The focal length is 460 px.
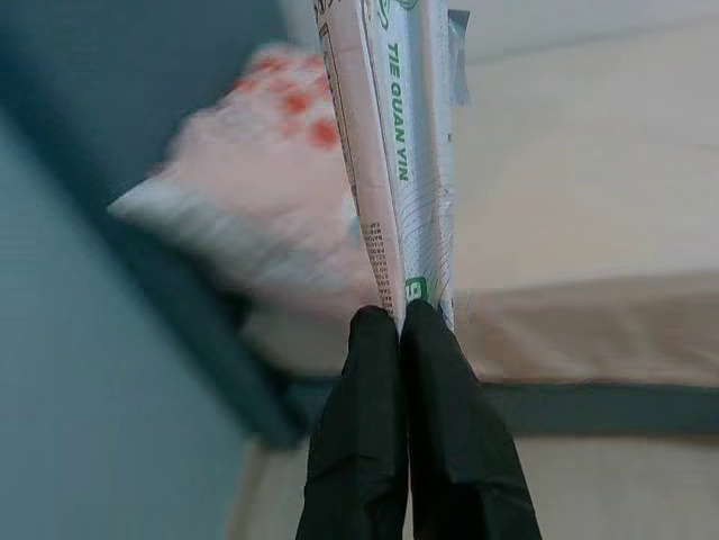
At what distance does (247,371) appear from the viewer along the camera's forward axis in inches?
28.28

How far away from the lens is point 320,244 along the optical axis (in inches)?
21.62

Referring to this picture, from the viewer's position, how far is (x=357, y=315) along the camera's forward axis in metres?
0.100

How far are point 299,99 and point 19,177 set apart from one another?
428mm

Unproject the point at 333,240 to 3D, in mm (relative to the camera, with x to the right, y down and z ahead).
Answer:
(-36, -34, 559)

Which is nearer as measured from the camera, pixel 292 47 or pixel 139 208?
pixel 139 208

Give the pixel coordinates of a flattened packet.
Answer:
(399, 146)

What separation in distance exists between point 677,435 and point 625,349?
0.307 m

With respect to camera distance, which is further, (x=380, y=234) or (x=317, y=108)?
(x=317, y=108)

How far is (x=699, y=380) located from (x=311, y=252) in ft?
1.861

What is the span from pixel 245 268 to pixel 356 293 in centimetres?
13.6

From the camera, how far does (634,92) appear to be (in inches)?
34.80

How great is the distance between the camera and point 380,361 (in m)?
0.078

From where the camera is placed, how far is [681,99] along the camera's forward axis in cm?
83.0

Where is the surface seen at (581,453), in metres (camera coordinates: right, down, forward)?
(0.411, 0.348, 0.850)

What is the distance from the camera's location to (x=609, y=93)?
90.2 centimetres

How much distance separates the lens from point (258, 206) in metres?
0.545

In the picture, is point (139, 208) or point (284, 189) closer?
point (139, 208)
